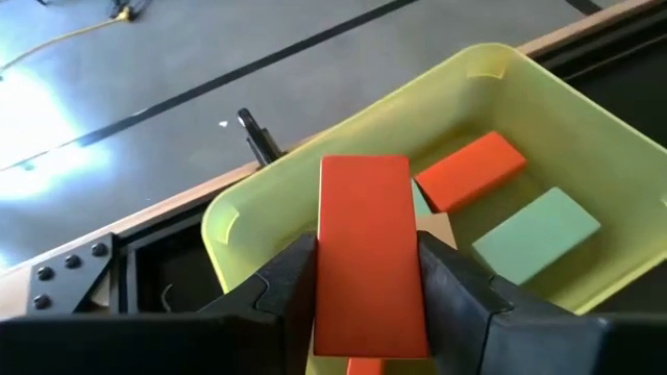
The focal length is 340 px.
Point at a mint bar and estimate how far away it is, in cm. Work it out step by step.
Position in the image: (537, 234)
Edges: (519, 212), (554, 261)
Span in pixels = sqrt((554 - 519)^2 + (261 - 212)^2) = 60 px
True span ≈ 2.9 cm
Depth = focal length * true span / span in pixels = 340 * 2.9 / 60 = 16.4 cm
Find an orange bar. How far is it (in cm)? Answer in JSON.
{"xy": [471, 171], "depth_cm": 19.7}
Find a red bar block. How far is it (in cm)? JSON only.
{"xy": [367, 245], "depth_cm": 9.6}
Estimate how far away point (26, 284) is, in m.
0.23
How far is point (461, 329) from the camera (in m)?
0.07
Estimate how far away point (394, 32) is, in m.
1.55
